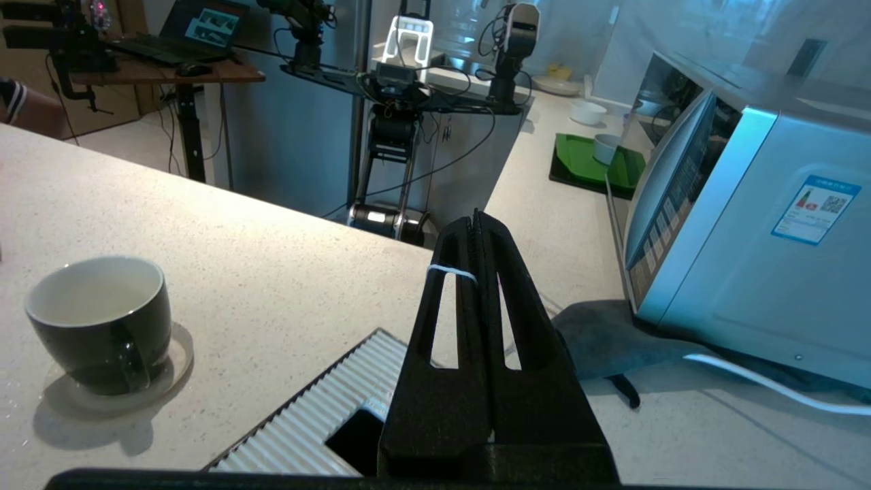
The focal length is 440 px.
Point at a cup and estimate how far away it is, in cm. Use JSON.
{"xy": [102, 324], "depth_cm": 31.8}
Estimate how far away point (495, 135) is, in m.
1.606
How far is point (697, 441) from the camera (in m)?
0.422
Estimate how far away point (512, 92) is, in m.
1.403
